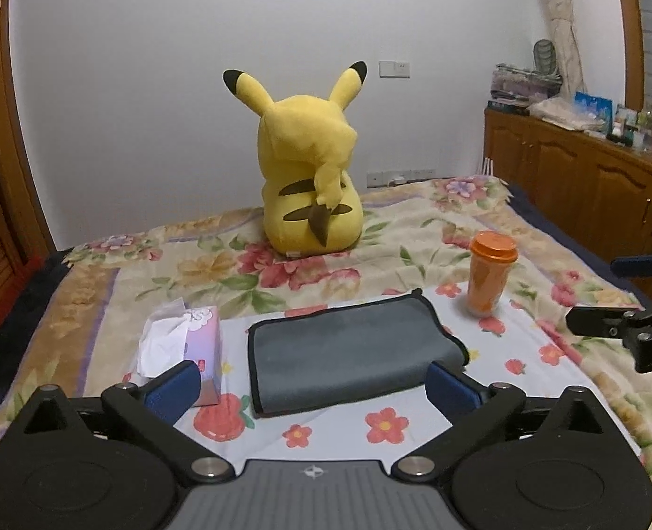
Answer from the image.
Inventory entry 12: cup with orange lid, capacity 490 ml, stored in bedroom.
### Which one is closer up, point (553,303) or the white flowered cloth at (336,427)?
white flowered cloth at (336,427)

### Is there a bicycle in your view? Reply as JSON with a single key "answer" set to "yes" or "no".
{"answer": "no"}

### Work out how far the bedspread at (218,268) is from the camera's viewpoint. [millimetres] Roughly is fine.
786

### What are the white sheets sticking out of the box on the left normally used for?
Wiping hands, faces or spills

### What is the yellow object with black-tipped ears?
A Pikachu plush toy

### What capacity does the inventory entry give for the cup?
The entry gives the cup's capacity as 490 ml.

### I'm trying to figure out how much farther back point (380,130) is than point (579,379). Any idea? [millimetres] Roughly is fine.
1336

